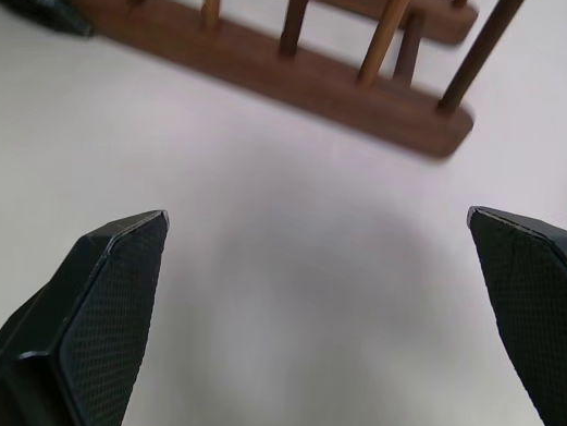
Question: Estimate the camera's range to point x=238, y=391.
Answer: Around 4.9 in

Question: From where the camera sits, does point x=364, y=142 lie nearer than point x=346, y=226?
Answer: No

Question: Who's farther from the camera here, point x=291, y=168 or point x=496, y=302?
Answer: Point x=291, y=168

Question: Tell me if point x=514, y=247 is nearer to the camera than 2 in.
Answer: No

